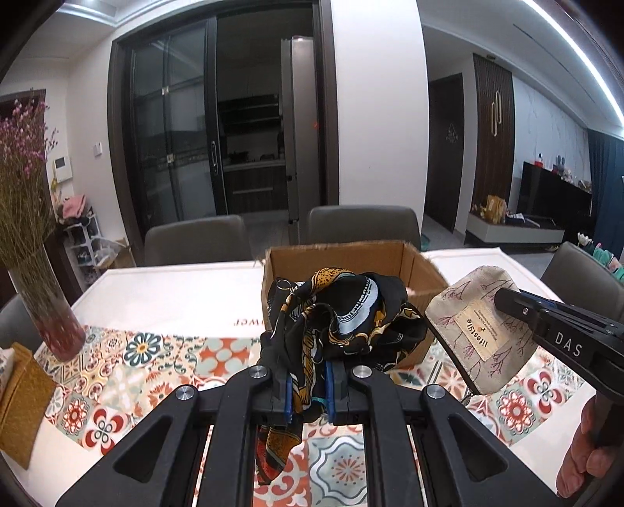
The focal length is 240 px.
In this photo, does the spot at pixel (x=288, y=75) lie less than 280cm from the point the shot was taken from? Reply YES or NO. YES
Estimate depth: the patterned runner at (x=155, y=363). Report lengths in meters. 0.343m
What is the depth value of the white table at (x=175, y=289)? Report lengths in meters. 0.554m
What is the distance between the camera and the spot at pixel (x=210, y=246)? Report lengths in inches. 27.3in
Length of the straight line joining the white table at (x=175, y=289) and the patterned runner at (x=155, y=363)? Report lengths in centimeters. 25.0cm
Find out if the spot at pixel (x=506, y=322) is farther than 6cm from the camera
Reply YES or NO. YES
